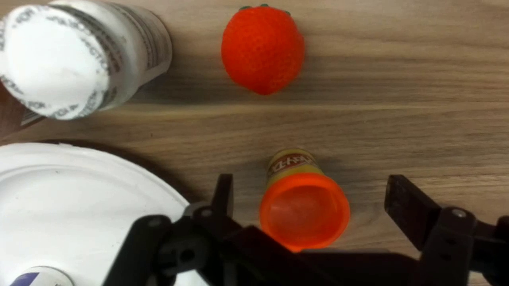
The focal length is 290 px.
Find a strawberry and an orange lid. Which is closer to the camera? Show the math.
Strawberry: pixel (262, 47), depth ~ 13.9 cm
Orange lid: pixel (304, 207), depth ~ 16.6 cm
Depths: 13.9 < 16.6
Closer: strawberry
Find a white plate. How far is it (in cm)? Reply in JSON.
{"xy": [78, 193], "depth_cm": 21.7}
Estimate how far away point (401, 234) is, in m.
0.242
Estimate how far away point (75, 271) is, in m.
0.248
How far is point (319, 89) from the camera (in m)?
0.192
